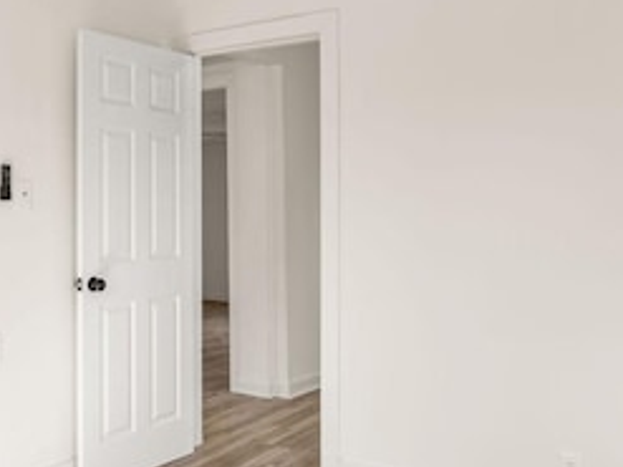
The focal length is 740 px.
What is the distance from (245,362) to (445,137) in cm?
265

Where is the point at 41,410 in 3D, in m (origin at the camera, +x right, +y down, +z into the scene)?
(-1.25, 0.82, 3.25)

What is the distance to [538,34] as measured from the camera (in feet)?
10.6

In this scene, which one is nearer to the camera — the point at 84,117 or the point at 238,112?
the point at 84,117

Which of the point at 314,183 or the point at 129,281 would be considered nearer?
the point at 129,281

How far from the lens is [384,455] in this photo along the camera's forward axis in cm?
355

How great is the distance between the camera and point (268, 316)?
5.34 meters

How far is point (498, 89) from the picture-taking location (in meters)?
3.31

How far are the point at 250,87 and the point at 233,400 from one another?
7.36 ft

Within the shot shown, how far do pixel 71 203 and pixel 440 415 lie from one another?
1945mm

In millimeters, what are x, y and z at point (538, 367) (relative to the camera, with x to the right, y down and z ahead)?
(891, 548, 3247)

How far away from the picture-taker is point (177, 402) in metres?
3.93

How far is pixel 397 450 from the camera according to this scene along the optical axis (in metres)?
3.52

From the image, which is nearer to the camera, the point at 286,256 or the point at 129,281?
the point at 129,281

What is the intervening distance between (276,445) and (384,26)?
235cm

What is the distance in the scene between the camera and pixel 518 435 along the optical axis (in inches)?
129

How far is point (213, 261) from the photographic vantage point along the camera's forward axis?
34.8 feet

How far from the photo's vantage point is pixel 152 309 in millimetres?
3770

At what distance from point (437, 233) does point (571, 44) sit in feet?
2.99

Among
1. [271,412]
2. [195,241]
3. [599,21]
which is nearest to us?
[599,21]

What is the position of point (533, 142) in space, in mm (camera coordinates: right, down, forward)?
(869, -368, 3253)

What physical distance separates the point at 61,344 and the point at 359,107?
1.80 meters

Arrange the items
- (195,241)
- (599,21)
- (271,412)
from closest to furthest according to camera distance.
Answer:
(599,21), (195,241), (271,412)
